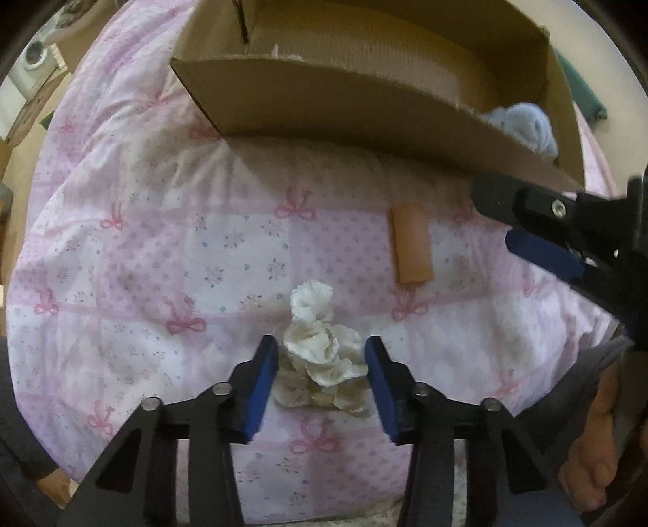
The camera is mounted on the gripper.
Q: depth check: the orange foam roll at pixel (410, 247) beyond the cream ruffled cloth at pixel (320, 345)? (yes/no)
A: Yes.
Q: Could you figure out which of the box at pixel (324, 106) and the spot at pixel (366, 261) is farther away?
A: spot at pixel (366, 261)
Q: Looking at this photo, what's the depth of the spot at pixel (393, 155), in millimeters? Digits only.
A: 161
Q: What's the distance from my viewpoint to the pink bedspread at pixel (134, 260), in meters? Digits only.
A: 0.114
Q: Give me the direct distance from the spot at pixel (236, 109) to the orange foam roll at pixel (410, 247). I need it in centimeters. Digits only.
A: 13.1
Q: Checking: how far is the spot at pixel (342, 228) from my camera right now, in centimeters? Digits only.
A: 14.5
